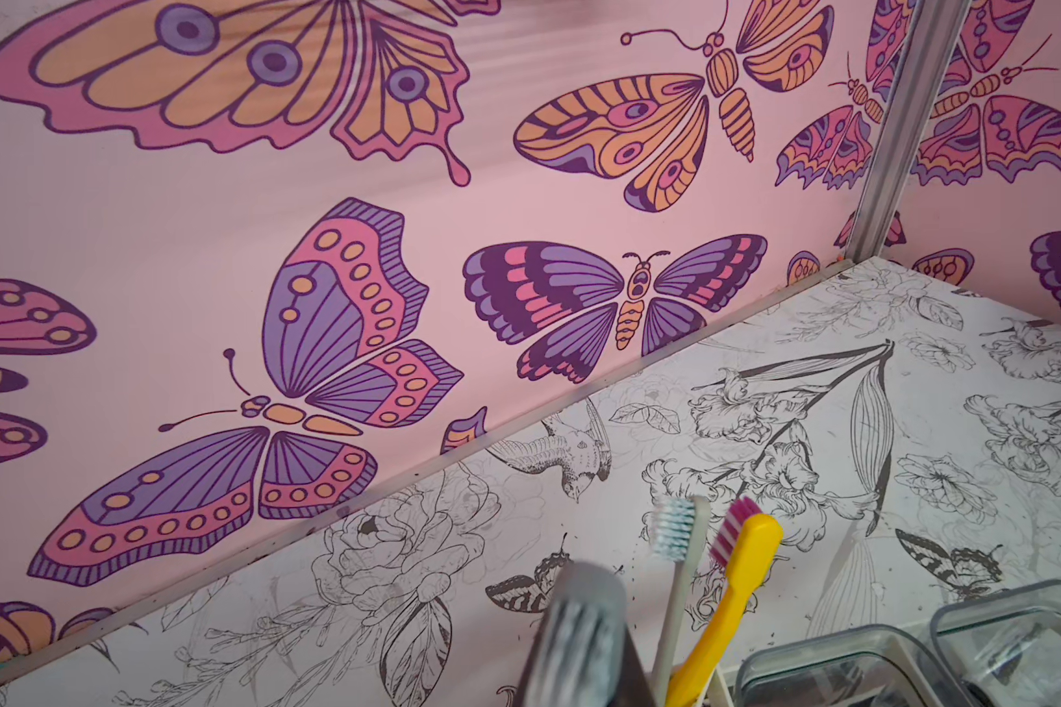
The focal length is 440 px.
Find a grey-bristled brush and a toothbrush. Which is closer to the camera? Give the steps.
Grey-bristled brush: at (574, 677), depth ~ 7.1 cm
Toothbrush: at (751, 533), depth ~ 12.6 cm
Compare the depths: 7.1 < 12.6
Closer to the camera: grey-bristled brush
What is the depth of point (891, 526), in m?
0.318
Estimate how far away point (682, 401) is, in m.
0.430
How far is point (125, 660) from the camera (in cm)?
28.6
